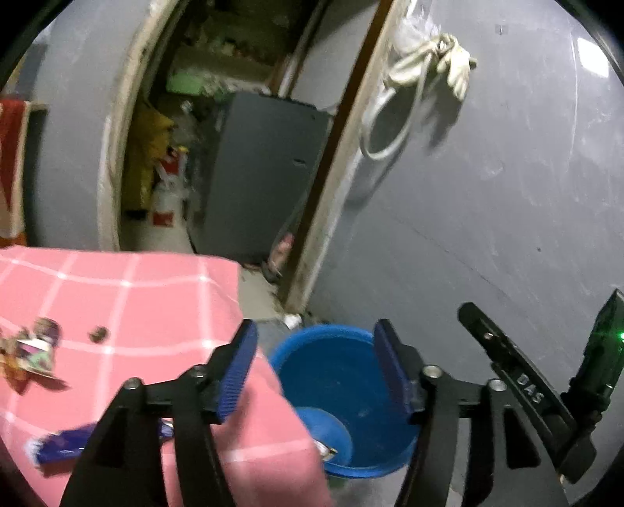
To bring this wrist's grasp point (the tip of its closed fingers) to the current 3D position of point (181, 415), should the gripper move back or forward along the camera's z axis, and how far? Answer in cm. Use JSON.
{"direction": "back", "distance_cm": 7.6}

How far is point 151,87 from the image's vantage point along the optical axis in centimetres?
99.1

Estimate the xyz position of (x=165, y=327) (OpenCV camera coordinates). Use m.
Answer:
(-0.147, 0.064, 0.200)

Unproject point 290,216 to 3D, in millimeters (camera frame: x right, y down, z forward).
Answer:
(-115, -232, 1186)

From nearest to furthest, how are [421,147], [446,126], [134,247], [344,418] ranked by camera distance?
[344,418] < [446,126] < [421,147] < [134,247]

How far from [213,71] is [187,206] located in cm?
105.1

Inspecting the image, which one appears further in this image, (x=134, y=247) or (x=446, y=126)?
(x=134, y=247)

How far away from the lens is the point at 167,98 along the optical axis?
1.083 m

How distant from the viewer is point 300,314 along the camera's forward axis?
1.040 meters

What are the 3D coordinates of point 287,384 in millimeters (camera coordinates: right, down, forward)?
(-50, 232, 415)

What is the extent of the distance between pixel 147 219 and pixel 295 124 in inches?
44.00

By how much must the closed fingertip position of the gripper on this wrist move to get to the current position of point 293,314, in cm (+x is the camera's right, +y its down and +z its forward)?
(-8.8, 19.1, 91.1)

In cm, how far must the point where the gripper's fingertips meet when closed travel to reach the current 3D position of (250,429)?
10.2

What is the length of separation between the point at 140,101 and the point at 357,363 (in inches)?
66.42

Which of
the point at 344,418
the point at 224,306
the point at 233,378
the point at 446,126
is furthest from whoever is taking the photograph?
the point at 446,126

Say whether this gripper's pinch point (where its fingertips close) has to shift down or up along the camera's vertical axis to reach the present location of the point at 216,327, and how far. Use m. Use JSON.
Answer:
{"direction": "down", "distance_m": 0.028}

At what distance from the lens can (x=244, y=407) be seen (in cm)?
15.7

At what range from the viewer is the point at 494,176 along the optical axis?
458mm

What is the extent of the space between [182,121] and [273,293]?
1.213 metres

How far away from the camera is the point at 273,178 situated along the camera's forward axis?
1039mm

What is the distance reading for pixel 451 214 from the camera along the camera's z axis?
0.579 meters

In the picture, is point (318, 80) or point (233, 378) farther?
point (318, 80)

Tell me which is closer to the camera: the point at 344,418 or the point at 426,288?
the point at 344,418

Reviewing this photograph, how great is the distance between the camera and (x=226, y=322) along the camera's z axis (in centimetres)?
23.2

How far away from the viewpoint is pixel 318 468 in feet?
0.476

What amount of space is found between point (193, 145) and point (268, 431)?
5.144ft

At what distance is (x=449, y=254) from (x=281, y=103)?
86.8 cm
